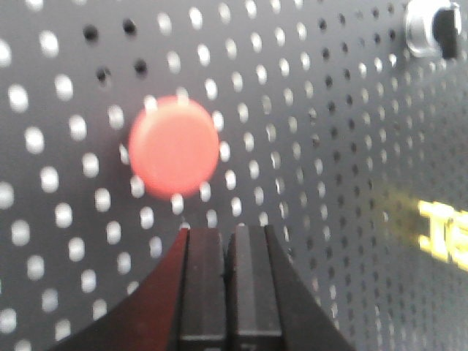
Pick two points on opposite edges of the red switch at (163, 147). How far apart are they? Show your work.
Physical size ≈ 3.7 cm
Edge pixels: (129, 153), (218, 140)
Apparent size = √((218 − 129)² + (153 − 140)²) = 90 px
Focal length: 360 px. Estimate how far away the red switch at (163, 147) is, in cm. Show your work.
Distance = focal length × physical size ÷ apparent size = 360 × 3.7 ÷ 90 = 14.8 cm
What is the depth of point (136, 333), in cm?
6.7
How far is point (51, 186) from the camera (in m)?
0.146
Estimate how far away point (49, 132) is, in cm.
14.5
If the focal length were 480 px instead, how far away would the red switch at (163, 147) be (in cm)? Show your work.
Distance = focal length × physical size ÷ apparent size = 480 × 3.7 ÷ 90 = 19.7 cm
